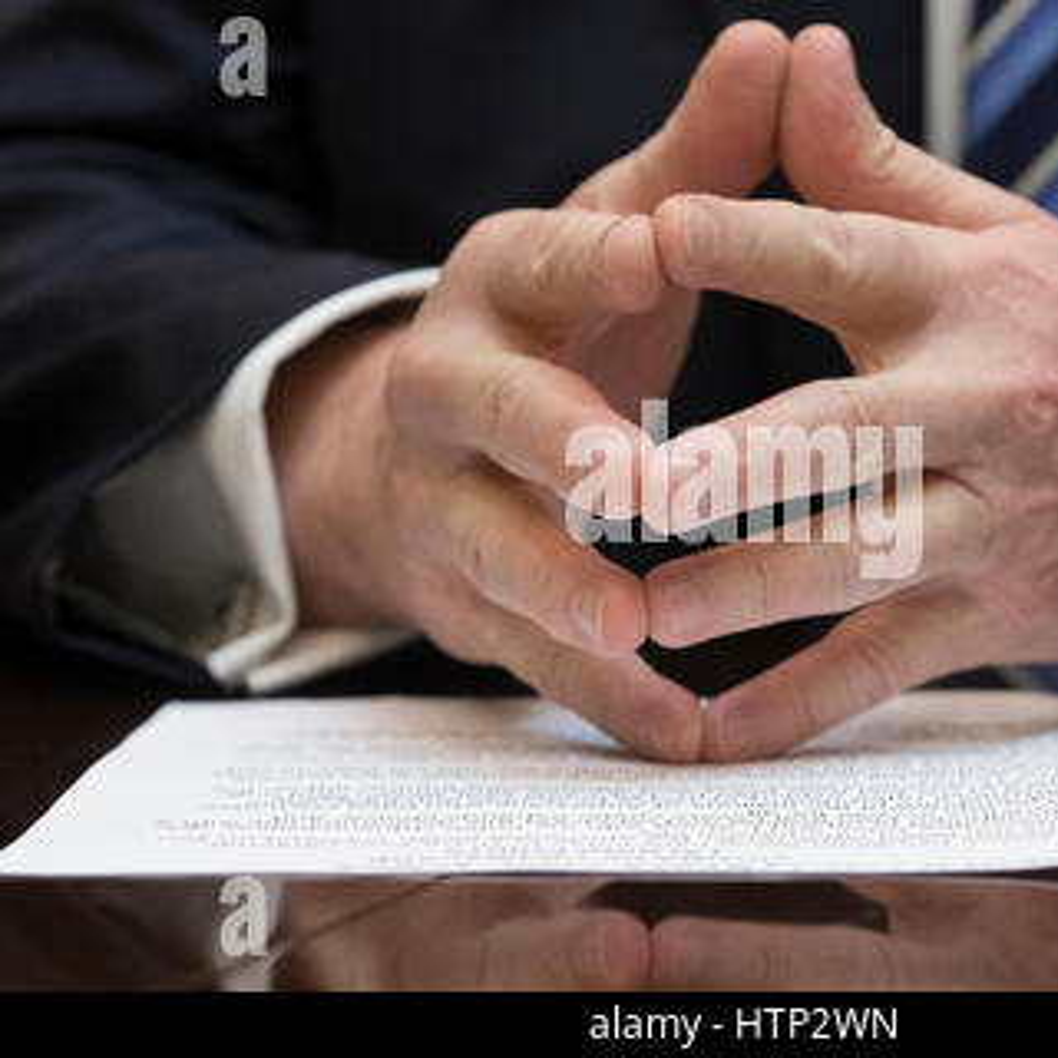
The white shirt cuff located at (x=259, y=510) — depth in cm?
~67.0cm.
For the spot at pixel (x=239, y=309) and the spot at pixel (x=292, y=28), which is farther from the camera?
The spot at pixel (x=292, y=28).
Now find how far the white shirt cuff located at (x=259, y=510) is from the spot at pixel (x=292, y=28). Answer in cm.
~20.6cm.
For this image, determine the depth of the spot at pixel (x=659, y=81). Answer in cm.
~77.5cm.
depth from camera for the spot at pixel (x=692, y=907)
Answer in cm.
~47.2cm.
